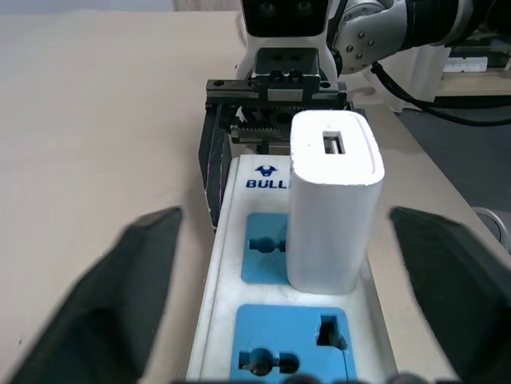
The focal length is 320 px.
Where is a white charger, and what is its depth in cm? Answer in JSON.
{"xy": [338, 171], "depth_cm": 8.8}
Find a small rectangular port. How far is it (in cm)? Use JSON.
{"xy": [332, 142], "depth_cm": 10.5}
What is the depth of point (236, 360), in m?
0.094
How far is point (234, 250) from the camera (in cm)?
12.7
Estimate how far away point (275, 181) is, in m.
0.155
